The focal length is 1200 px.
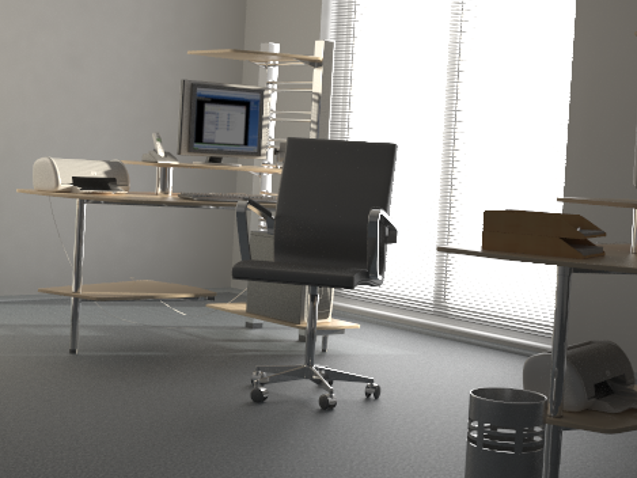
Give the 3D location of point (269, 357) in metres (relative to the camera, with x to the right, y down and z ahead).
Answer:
(-0.23, 0.56, 5.75)

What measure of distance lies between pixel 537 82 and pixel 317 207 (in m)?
1.79

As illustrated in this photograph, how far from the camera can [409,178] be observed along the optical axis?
6991 mm

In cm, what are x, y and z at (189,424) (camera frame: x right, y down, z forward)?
(-46, 66, 431)

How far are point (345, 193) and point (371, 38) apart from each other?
2.60 m

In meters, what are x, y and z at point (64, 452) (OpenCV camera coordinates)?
(-0.80, 0.67, 3.84)

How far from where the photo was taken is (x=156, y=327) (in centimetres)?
648

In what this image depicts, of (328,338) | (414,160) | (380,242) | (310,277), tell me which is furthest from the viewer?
(414,160)

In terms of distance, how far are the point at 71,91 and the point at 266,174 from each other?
5.04 feet

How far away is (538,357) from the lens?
3.53m

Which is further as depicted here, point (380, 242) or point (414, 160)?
point (414, 160)

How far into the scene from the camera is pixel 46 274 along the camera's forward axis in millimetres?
7362

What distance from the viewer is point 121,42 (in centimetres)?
753

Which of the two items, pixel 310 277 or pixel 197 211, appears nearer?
pixel 310 277

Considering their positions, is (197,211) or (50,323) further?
(197,211)

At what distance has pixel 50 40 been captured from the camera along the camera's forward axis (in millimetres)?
7225

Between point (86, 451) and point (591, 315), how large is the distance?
294 centimetres

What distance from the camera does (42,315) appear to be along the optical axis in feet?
21.9

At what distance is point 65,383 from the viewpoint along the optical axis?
490 centimetres

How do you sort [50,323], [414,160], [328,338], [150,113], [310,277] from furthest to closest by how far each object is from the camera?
[150,113] → [414,160] → [50,323] → [328,338] → [310,277]

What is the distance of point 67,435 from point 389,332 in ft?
9.84

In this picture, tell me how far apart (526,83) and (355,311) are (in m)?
1.76

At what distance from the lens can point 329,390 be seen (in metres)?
4.67
